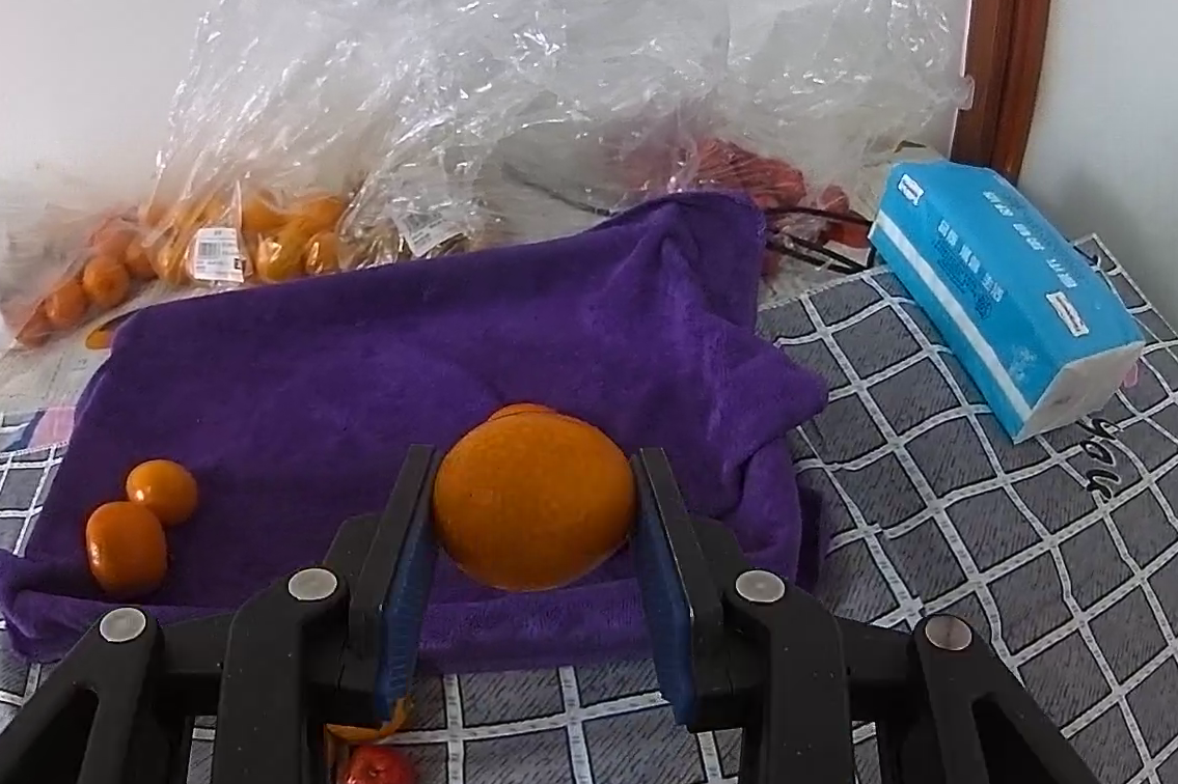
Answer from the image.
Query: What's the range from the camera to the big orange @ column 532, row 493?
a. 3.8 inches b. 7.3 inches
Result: a
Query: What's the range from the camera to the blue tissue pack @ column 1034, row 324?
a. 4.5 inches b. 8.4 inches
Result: b
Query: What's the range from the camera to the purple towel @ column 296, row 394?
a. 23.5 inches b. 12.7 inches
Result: b
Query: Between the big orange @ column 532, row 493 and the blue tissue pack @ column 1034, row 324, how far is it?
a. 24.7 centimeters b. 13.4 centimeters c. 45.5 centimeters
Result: a
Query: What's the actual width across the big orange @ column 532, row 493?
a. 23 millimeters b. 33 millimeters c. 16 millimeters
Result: b
